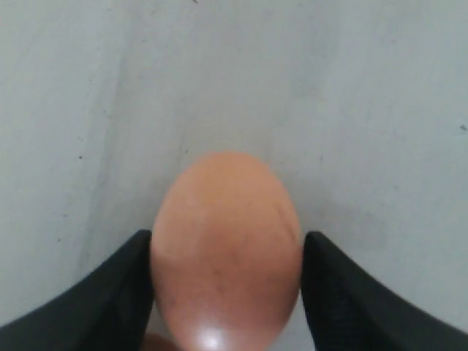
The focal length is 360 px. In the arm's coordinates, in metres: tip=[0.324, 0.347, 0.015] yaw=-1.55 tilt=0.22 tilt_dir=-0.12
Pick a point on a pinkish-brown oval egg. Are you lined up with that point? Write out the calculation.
Pinkish-brown oval egg: pixel (225, 242)
Going straight down, the gripper lands at: (231, 256)
Offset right in the image ~ -0.003 m
Offset up in the image ~ 0.014 m
Image right, in the arm's axes = (cos(yaw), sin(yaw)) = (cos(-1.55), sin(-1.55)) = (0.021, -1.000)
Image up, in the arm's axes = (-sin(yaw), cos(yaw)) = (1.000, 0.021)
Move = offset right * image right + offset up * image up = -0.003 * (0.021, -1.000) + 0.014 * (1.000, 0.021) = (0.014, 0.003) m
Target = tip + move = (0.324, 0.347) + (0.014, 0.003) = (0.338, 0.350) m
Distance to move = sqrt(0.014**2 + 0.003**2) = 0.014 m
Lined up (within 0.02 m)? 0.014 < 0.02, so yes
